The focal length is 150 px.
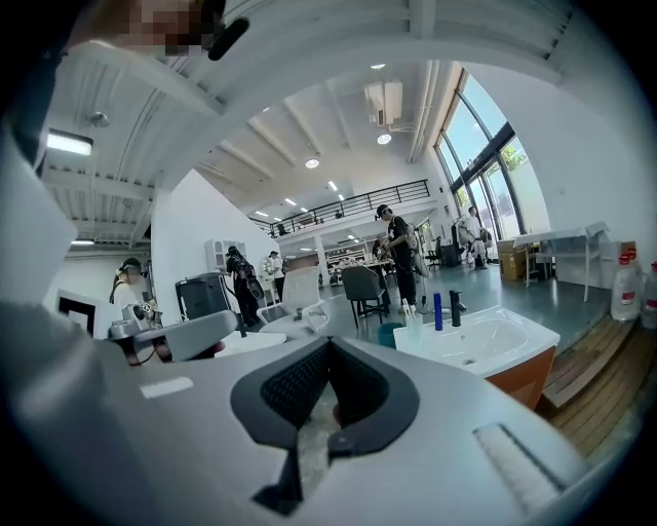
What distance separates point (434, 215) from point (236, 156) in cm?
812.0

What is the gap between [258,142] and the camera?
15.354 ft

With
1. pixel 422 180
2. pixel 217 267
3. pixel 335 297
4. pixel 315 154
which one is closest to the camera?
pixel 217 267

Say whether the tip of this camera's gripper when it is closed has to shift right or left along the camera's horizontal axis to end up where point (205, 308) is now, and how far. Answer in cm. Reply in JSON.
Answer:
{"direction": "left", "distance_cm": 151.1}

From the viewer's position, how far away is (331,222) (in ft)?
21.053

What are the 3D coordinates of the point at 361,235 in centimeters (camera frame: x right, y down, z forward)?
(148.5, -112.0, 714.8)

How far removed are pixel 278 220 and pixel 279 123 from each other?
415.7 cm

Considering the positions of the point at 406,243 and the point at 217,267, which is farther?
the point at 217,267

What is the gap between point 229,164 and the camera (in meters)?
5.194

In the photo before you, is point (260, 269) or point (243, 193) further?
point (243, 193)

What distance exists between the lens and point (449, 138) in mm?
3169

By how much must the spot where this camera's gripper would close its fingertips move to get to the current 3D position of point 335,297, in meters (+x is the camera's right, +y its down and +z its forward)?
(0.136, 0.945, 3.906)

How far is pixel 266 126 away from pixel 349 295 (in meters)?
6.093

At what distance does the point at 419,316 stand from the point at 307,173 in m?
7.356

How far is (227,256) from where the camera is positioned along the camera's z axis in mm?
2955

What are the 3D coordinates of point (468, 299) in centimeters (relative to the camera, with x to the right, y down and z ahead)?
(197.3, 57.0, 174.1)

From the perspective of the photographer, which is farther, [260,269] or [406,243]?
[260,269]

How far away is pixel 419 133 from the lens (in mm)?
3672

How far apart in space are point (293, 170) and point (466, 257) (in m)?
7.599

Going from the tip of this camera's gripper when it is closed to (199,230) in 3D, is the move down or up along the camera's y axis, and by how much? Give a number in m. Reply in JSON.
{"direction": "up", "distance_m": 0.662}

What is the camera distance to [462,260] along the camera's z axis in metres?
4.169

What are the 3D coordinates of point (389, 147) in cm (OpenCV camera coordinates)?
(247.1, -467.8, 540.7)

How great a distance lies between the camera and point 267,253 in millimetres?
4816

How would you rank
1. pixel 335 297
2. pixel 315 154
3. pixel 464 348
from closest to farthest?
pixel 464 348
pixel 335 297
pixel 315 154

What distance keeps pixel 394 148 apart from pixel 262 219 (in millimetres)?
6869

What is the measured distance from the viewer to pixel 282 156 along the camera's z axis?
18.874 ft

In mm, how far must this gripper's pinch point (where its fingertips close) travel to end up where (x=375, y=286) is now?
1586
